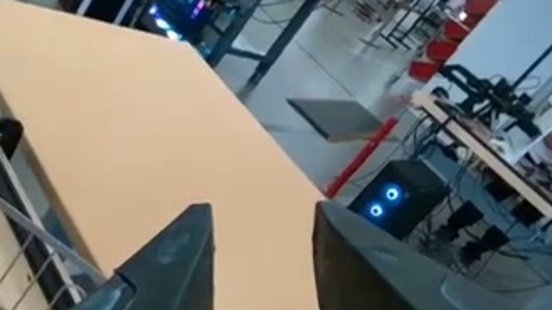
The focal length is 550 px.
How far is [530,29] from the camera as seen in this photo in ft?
15.213

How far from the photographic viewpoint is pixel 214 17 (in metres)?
3.003

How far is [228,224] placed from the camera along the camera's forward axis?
977mm

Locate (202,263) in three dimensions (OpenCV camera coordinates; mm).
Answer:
(-11, 16, 82)

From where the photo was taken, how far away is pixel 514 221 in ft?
10.027

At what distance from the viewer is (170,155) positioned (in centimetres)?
101.9

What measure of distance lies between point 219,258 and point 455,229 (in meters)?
2.902

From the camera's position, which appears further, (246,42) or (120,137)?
(246,42)

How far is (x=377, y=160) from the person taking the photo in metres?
3.176

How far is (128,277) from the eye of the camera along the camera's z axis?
0.236 ft

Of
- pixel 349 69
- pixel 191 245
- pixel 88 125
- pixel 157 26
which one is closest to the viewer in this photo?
pixel 191 245

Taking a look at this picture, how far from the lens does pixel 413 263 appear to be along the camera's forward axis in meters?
0.080

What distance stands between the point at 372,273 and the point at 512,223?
10.596 ft

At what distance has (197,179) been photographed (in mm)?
1020

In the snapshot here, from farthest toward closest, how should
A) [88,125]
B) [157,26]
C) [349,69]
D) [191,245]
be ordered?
[349,69] → [157,26] → [88,125] → [191,245]

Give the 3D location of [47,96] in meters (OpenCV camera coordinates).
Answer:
(-0.394, -0.100, 0.901)

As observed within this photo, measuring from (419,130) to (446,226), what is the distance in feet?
2.440

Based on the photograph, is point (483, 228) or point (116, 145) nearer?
point (116, 145)

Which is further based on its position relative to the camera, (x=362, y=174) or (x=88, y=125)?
(x=362, y=174)

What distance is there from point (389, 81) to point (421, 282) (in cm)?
587.5

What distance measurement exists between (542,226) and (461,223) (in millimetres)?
697

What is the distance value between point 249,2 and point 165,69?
191.2cm

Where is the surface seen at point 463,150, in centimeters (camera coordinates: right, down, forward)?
(99.7, -2.6, 306.3)
